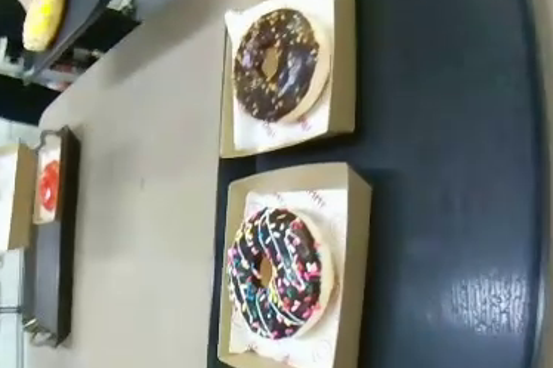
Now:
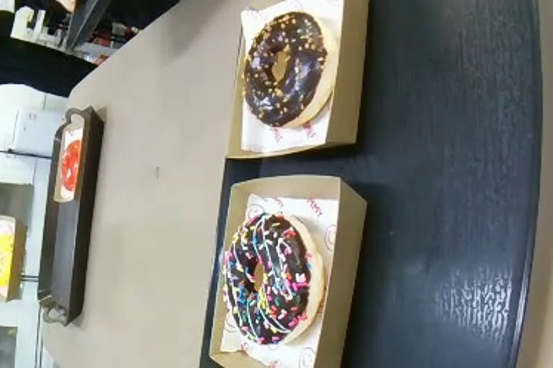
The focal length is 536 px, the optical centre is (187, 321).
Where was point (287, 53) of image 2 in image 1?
[278, 49]
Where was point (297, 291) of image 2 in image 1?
[310, 281]
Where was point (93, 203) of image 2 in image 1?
[75, 222]
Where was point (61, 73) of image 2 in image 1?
[25, 101]
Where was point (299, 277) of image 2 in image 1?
[310, 266]
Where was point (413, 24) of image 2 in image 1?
[402, 13]
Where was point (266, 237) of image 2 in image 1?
[273, 230]
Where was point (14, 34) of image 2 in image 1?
out of view
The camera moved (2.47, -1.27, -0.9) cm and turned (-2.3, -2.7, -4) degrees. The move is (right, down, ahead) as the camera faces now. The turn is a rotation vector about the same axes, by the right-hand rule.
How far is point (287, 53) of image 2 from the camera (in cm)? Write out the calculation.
In image 1: (278, 49)
Lens distortion: too large to triangulate
Depth ≈ 35.6 cm
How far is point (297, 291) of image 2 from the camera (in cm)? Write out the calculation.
In image 1: (310, 281)
Lens distortion: small
Corrected for the turn = (310, 281) rotated by (2.3, 2.7, 4) degrees = (341, 268)
Shift in x = 341 - 297 = 44 px
Pixels from centre = 341 - 187 = 154 px
Depth = (focal length * move right - pixels from centre * move ahead) / shift = (536 * 2.47 - 154 * (-0.9)) / 44 = (1323.92 - (-138.6)) / 44 = 1462.52 / 44 = 33.2 cm
